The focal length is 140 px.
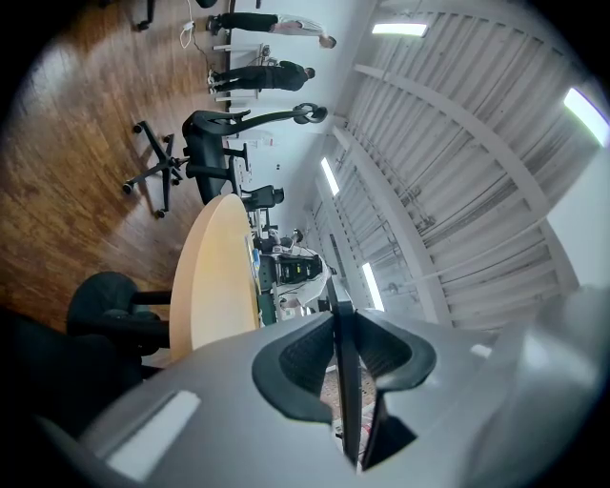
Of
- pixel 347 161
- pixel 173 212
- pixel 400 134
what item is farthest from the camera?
pixel 347 161

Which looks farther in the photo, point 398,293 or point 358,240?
point 358,240

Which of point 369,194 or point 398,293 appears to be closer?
point 398,293

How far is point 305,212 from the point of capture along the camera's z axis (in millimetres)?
5683

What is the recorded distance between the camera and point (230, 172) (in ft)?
2.24

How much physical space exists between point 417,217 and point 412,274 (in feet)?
2.92

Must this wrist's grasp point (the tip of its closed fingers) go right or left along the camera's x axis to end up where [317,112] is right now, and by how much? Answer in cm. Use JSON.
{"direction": "right", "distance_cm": 6.2}

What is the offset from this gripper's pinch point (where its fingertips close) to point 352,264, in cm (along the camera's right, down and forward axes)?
(120.2, 50.1, 361.0)

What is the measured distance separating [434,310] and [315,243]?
3905 mm

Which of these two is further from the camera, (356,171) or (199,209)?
(356,171)

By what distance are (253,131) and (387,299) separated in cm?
496.2

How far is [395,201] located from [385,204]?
18.9 centimetres

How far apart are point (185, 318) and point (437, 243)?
252.0cm

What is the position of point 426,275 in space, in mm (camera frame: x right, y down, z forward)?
(1512, 408, 1492)

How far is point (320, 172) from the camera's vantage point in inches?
181.63

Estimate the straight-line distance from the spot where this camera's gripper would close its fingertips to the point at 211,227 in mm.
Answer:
200

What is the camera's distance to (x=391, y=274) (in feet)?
8.39

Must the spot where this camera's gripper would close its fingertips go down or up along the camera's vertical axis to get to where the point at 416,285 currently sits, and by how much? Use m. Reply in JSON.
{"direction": "down", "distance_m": 0.537}

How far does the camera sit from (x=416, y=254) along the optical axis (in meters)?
1.75

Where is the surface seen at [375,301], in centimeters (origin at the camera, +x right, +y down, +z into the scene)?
(114.8, 97.7, 219.8)

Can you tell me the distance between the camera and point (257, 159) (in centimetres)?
368.2

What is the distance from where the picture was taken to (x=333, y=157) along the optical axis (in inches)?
158.53

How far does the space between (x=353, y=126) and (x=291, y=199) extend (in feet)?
10.27

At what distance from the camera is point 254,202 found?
2130 millimetres

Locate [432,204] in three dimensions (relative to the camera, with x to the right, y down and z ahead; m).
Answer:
(1.820, -0.572, 1.665)

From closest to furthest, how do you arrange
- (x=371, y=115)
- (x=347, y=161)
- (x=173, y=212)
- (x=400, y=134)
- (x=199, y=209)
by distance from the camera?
1. (x=173, y=212)
2. (x=199, y=209)
3. (x=400, y=134)
4. (x=371, y=115)
5. (x=347, y=161)

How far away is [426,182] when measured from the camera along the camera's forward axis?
66.27 inches
